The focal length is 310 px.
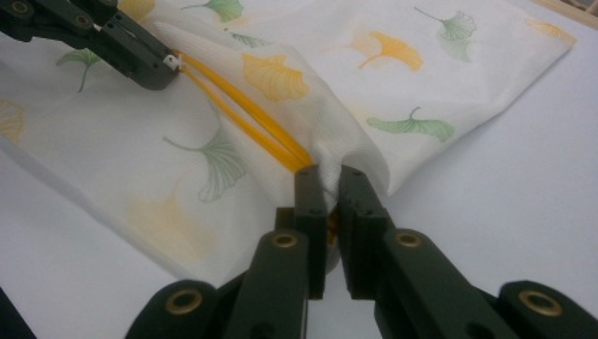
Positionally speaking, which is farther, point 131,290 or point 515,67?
point 515,67

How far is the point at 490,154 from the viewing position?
0.217m

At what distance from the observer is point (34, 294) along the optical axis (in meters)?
0.141

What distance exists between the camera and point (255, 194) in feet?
0.568

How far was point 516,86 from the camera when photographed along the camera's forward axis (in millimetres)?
260

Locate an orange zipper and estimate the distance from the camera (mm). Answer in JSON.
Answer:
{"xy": [247, 120], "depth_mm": 155}

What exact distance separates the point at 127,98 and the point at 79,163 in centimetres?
5.3

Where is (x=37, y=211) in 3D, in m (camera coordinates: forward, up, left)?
(0.162, -0.022, 0.139)

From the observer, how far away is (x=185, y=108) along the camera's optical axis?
0.198 m

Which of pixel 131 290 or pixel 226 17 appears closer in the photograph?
pixel 131 290

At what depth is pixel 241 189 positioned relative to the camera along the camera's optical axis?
17.4 cm

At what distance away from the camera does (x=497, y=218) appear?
0.191 metres

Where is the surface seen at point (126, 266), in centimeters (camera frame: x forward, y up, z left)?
(15.2, -4.8, 8.6)

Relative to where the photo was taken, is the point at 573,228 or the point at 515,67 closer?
the point at 573,228

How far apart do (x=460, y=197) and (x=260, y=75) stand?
0.145 m

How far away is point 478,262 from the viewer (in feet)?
0.572

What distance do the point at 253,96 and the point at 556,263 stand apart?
0.199 meters

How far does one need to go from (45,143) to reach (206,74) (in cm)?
10.9
